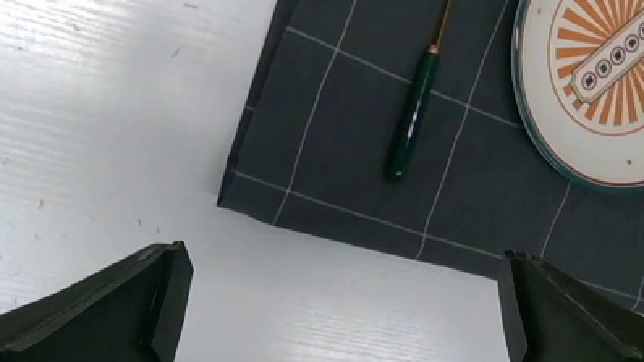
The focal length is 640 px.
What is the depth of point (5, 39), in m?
0.322
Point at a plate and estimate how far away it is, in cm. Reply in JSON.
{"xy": [633, 16], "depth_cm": 43.8}
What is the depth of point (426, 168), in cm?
41.1
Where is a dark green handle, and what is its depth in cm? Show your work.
Location: (403, 144)
Opposite edges: (391, 179), (434, 51)
Size in pixels = sqrt((434 - 391)^2 + (179 - 51)^2) = 135 px
True size: about 8.4 cm
Depth = focal length * true size / size in pixels = 640 * 8.4 / 135 = 39.8 cm
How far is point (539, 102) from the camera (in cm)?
42.3
